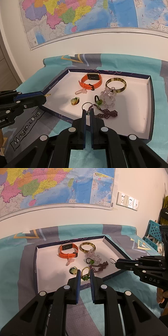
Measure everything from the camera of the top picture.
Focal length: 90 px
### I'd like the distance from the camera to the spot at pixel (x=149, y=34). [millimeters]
around 224 mm

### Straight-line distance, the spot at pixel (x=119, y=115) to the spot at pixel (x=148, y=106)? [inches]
around 3.0 in

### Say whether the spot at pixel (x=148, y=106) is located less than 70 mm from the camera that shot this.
no

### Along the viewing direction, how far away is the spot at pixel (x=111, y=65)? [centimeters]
around 36.3 cm

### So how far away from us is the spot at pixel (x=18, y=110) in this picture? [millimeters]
around 101 mm

